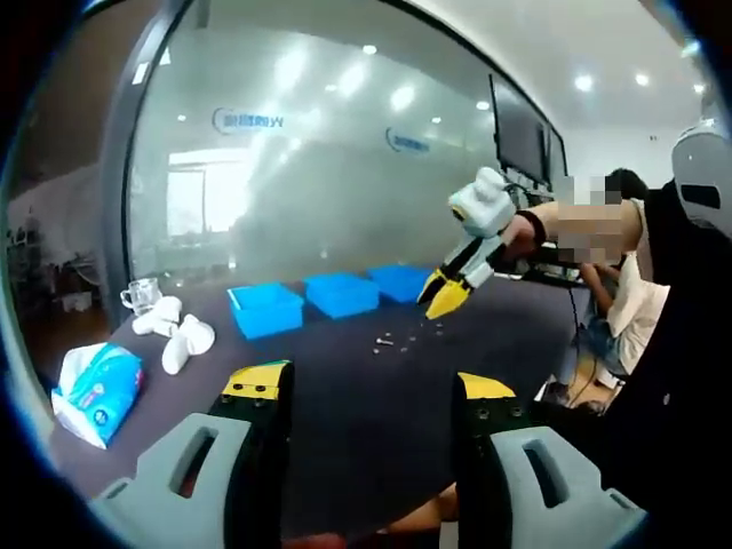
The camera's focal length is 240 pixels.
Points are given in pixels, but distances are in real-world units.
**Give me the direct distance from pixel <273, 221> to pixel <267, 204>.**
around 5.8 cm

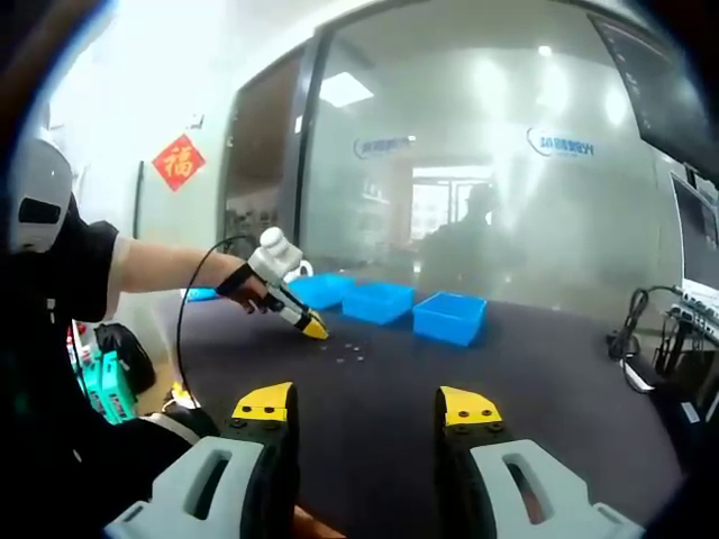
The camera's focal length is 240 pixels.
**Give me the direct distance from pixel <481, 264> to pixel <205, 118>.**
around 203.6 cm

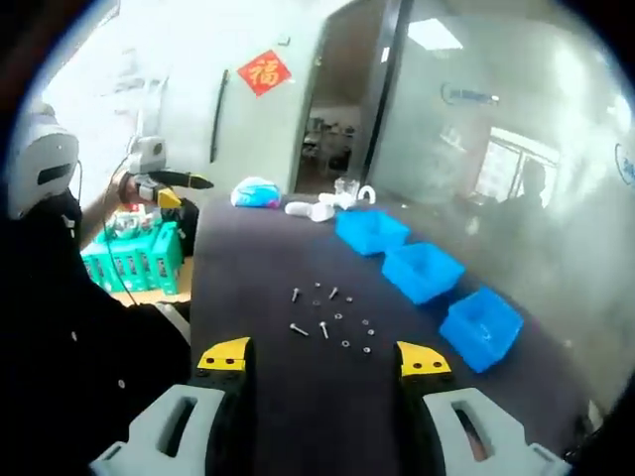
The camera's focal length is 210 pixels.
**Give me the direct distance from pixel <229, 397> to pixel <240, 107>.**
around 178.2 cm

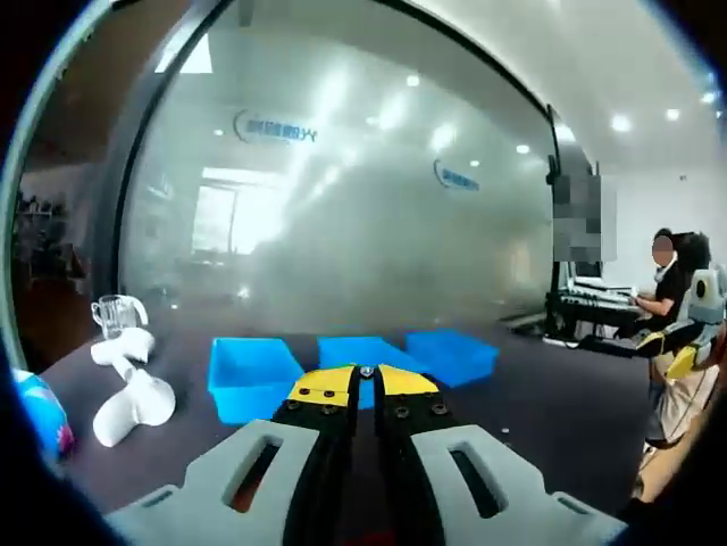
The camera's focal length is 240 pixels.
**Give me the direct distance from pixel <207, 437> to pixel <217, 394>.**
around 5.4 cm

